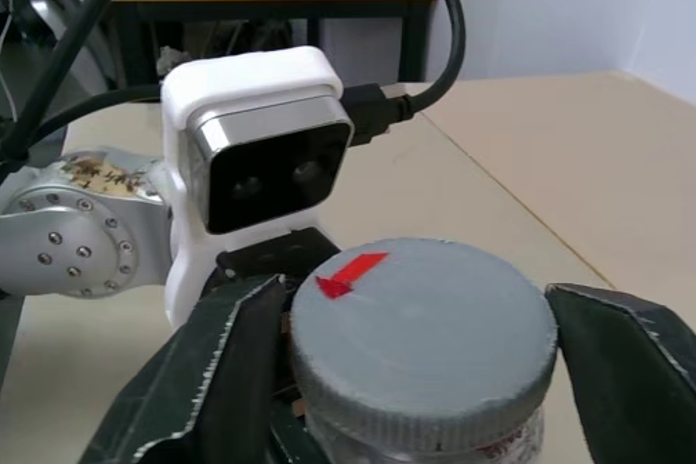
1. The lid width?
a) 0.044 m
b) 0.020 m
a) 0.044 m
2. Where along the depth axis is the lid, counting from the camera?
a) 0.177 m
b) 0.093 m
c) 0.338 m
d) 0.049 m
b) 0.093 m
